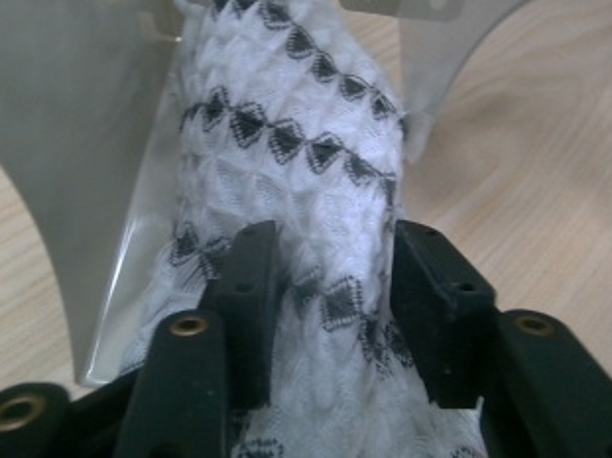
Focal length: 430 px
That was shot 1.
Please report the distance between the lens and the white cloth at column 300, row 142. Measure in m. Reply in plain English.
0.098 metres, roughly.
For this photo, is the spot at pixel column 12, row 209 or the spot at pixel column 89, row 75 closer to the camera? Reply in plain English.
The spot at pixel column 89, row 75 is closer to the camera.
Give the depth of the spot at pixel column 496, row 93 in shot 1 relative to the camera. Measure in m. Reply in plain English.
About 0.183 metres.
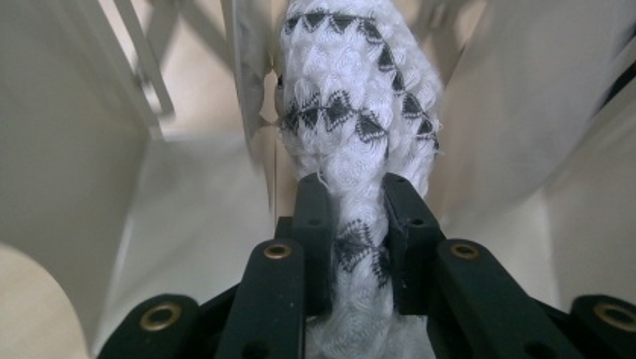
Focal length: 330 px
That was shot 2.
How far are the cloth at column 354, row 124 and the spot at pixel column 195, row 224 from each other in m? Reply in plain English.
Around 0.135 metres.
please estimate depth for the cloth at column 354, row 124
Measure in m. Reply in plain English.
The camera is 0.095 metres from the cloth at column 354, row 124.
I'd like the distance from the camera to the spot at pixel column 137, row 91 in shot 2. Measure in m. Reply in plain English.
Estimated at 0.193 metres.
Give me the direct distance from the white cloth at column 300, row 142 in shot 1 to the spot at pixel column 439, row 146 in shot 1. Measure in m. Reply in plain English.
Just about 0.085 metres.
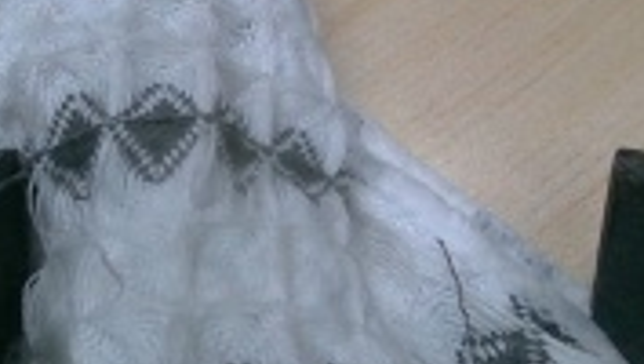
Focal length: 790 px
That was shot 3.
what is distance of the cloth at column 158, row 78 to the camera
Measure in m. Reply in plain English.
Maybe 0.086 metres.
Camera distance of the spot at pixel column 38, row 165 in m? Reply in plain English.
0.083 metres from the camera.
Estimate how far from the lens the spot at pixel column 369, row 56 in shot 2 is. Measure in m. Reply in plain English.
0.104 metres, roughly.
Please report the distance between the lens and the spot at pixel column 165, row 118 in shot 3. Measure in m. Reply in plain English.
Close to 0.084 metres.
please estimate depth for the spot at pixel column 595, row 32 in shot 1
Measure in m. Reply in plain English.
It's about 0.213 metres away.
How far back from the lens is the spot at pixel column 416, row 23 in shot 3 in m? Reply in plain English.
0.136 metres or so.
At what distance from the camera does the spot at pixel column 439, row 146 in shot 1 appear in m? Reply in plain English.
Around 0.164 metres.
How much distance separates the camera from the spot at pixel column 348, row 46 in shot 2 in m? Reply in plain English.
0.102 metres or so.
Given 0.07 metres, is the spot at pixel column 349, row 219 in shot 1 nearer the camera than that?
no
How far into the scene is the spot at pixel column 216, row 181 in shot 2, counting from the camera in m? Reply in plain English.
0.209 metres.
